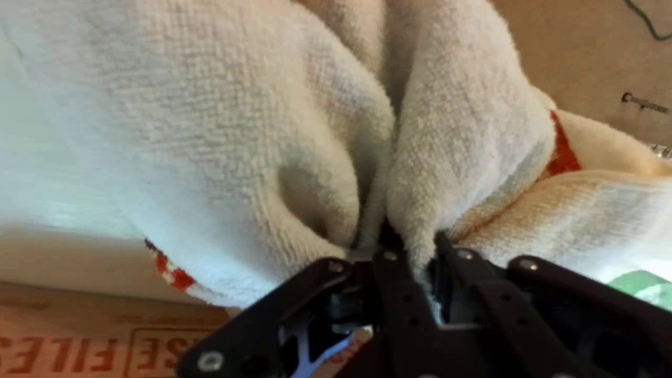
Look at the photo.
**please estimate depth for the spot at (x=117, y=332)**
15.6 cm

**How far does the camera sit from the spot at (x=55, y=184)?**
13.7 cm

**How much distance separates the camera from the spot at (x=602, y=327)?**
10.1 cm

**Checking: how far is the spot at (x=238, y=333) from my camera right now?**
9.1 cm

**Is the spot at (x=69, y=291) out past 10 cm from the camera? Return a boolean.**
True

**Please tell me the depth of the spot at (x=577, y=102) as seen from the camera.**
149.8 cm

